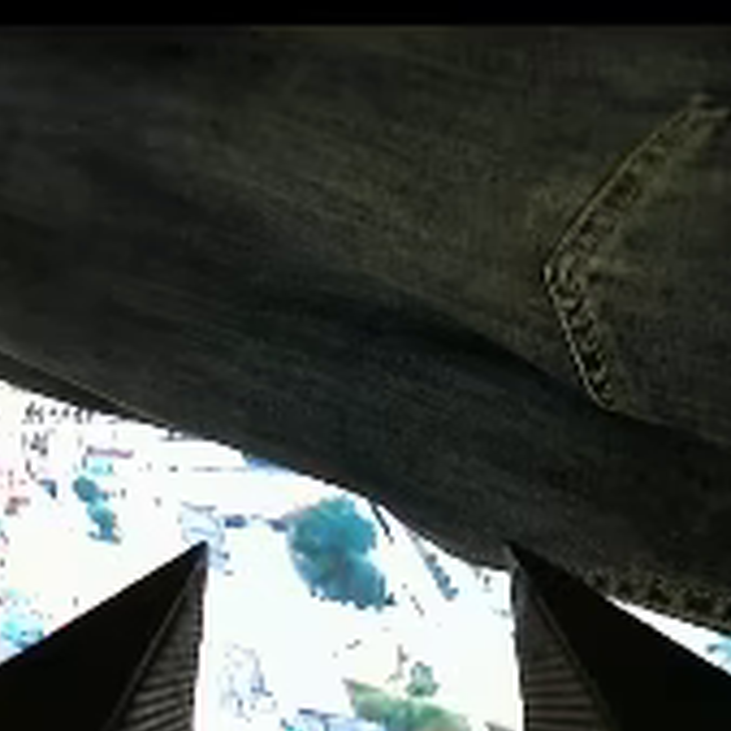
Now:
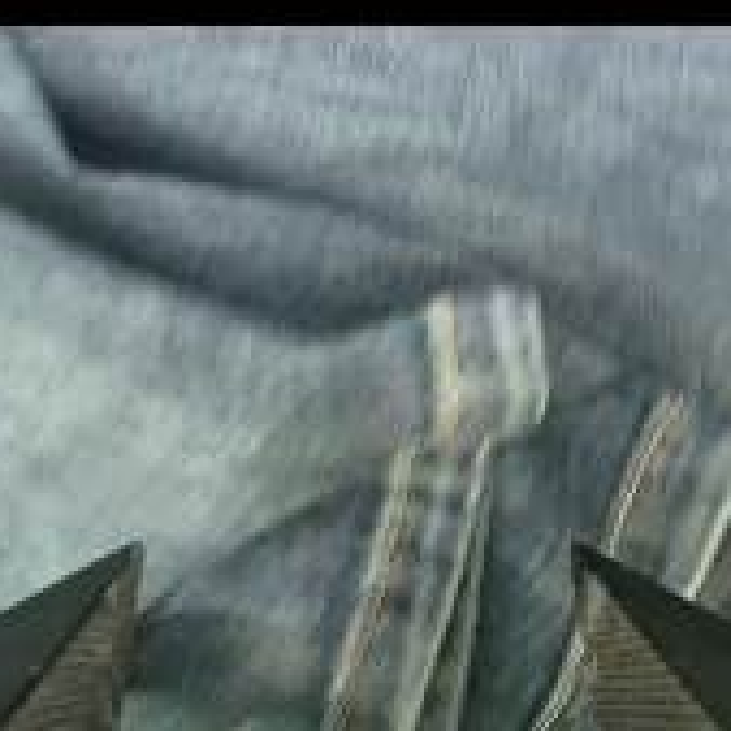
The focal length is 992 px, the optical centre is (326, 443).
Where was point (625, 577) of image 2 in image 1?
on the gripper
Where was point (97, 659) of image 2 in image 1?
on the gripper
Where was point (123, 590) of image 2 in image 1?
on the gripper
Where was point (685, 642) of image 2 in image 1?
on the gripper
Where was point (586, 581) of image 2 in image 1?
on the gripper
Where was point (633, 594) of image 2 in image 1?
on the gripper
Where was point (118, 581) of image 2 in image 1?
on the gripper
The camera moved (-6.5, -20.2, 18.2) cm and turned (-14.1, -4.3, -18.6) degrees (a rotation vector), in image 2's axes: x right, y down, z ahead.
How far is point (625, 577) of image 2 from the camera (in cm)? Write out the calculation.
In image 1: it moves with the camera, so can't triangulate
Depth ≈ 14.9 cm
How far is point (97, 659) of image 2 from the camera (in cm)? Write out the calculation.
In image 1: it moves with the camera, so can't triangulate
Depth ≈ 14.3 cm
